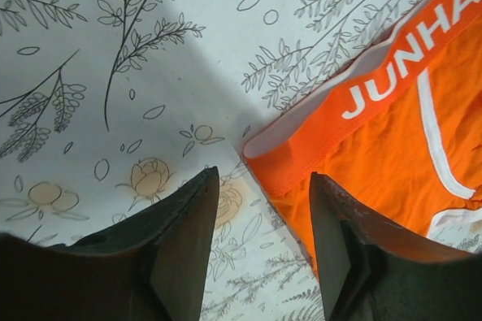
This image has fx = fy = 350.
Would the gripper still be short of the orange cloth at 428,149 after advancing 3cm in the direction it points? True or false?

True.

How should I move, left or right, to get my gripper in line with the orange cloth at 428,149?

Right.

